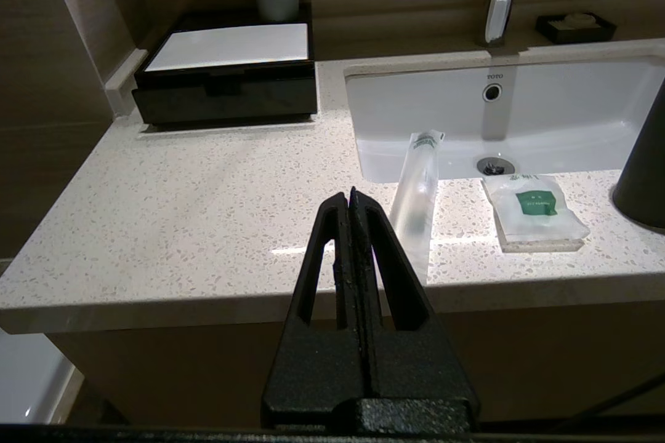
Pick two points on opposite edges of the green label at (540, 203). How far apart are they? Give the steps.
Real size ≈ 2.8 cm
Edges: (519, 203), (555, 203)
Apparent size = 555 - 519 = 36 px
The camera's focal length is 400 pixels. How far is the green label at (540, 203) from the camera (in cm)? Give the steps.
Distance from the camera = focal length * real size / apparent size = 400 * 2.8 / 36 = 31.1 cm
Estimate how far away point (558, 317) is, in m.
0.340
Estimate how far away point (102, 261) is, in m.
0.343
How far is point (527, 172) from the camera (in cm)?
63.8
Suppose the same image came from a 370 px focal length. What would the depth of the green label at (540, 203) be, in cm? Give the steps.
Distance from the camera = focal length * real size / apparent size = 370 * 2.8 / 36 = 28.8 cm
